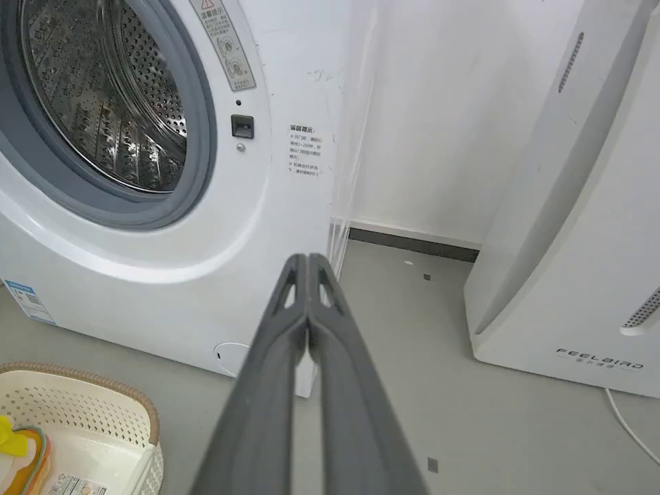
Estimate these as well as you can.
- I want to know how far the grey floor near (412, 330) is from the camera.
- 77.1 centimetres
- Distance between point (69, 319) and the grey floor near (412, 330) please
- 70.4 centimetres
- Which has the lower depth value, the basket near (68, 375) or point (272, 49)?
- point (272, 49)
- how far point (259, 266) from point (450, 120)
- 58.0 centimetres
- Of point (450, 120) and point (100, 423), is the latter farther from the camera? Yes or no?
- no
- What's the z-distance of point (259, 266) from the camera?
- 41.2 centimetres
- Between point (69, 319) and point (311, 154), which is nearer the lens?
- point (311, 154)
